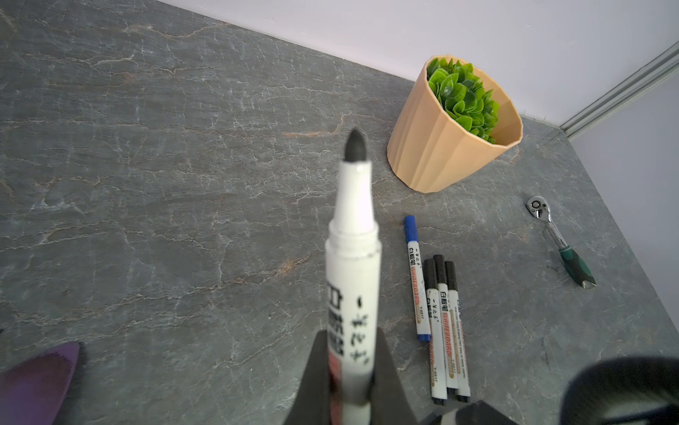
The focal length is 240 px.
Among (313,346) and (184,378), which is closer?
(313,346)

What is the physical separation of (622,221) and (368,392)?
0.74 m

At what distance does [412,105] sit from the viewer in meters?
0.28

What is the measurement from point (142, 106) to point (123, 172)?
0.09m

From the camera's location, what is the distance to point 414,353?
0.25 m

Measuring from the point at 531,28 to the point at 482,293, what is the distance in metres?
0.47

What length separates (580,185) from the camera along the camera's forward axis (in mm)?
524

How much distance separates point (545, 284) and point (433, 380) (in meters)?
0.25

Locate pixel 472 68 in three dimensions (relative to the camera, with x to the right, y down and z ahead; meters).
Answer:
(0.158, -0.162, 0.295)

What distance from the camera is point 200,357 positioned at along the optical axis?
19.7cm

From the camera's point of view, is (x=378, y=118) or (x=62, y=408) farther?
(x=378, y=118)

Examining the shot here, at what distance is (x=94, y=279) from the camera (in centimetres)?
19.6

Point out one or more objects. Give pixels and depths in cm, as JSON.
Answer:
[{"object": "table", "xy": [147, 191], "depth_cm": 23.7}, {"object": "blue pen", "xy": [416, 280], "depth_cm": 28.0}, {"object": "ratchet", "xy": [558, 239], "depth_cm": 39.7}, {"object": "held pen", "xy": [353, 265], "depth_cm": 5.4}, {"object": "pot", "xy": [440, 154], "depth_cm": 27.4}]

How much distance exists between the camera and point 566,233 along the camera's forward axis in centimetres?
43.3

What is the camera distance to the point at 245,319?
8.58 inches

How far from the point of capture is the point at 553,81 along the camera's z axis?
541mm

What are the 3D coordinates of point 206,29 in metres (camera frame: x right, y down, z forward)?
(-0.206, -0.250, 0.357)

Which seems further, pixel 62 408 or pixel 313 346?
pixel 62 408
